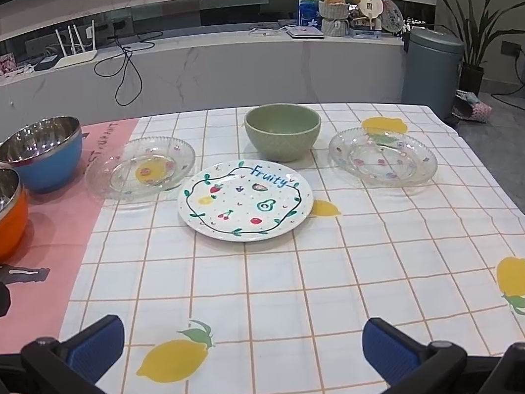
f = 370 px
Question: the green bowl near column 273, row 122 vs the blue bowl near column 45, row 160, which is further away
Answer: The green bowl

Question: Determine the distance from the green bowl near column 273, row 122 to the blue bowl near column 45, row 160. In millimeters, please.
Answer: 302 millimeters

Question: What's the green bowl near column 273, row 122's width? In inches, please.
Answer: 3.4 inches

